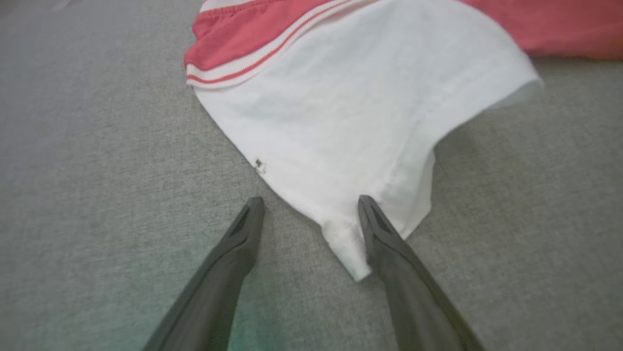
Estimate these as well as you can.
> Say how far pixel <129, 279> is from pixel <503, 41>. I need it in centimeters.
16.5 centimetres
> what is distance of pixel <503, 41> to the camera
I need it in centimeters.
8.3 centimetres
> Estimate depth: pixel <506, 72>. I need it in centimeters.
7.6 centimetres
> how far is it pixel <248, 315> to pixel <506, 72>
I need it in centimeters.
12.2 centimetres
> Give the depth of pixel <129, 279> relative to the camera. I need it in centimeters.
8.9 centimetres
